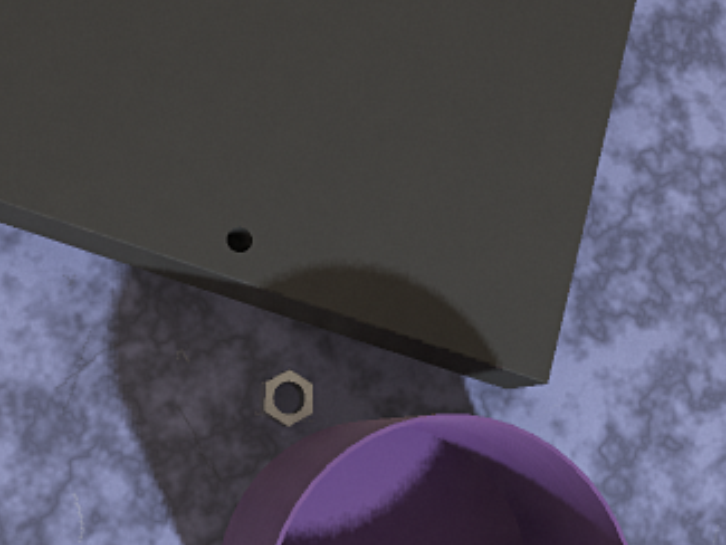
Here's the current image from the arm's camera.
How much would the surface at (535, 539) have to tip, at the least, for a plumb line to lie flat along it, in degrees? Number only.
1
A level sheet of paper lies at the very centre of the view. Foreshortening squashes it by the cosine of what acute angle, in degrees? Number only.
20
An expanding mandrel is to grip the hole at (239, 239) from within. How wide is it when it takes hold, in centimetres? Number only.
0.6
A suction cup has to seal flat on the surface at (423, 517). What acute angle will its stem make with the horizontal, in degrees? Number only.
90
